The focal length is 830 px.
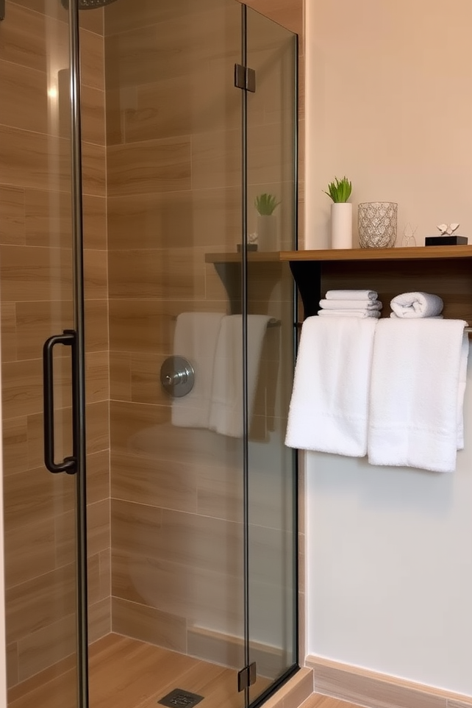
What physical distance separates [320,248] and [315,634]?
1.13 metres

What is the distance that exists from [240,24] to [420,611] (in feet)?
5.28

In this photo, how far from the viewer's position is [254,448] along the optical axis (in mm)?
2222

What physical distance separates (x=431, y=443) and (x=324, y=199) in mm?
746

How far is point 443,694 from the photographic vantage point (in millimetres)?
2227

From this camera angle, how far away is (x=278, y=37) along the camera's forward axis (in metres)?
2.23

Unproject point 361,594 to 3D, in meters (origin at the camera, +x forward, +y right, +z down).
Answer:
(2.35, 0.35, 0.68)

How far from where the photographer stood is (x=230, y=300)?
2.09 m

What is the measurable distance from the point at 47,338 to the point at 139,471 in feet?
2.07

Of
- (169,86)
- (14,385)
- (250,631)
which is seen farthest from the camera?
(250,631)

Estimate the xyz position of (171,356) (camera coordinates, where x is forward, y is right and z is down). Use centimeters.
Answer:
(199, -16, 1)

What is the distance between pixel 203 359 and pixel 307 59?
921 mm

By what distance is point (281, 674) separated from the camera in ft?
7.78

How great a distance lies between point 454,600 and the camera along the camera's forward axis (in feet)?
7.20

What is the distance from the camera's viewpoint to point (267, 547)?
2297 mm

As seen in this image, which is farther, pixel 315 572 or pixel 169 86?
pixel 315 572

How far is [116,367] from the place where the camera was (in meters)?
1.98

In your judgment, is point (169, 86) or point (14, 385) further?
point (169, 86)

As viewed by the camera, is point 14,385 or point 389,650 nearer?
point 14,385

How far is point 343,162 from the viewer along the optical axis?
228cm

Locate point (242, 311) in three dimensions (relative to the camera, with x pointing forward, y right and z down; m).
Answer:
(2.13, 0.02, -0.11)

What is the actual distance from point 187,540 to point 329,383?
21.6 inches

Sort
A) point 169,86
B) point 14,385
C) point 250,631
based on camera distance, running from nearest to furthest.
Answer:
1. point 14,385
2. point 169,86
3. point 250,631
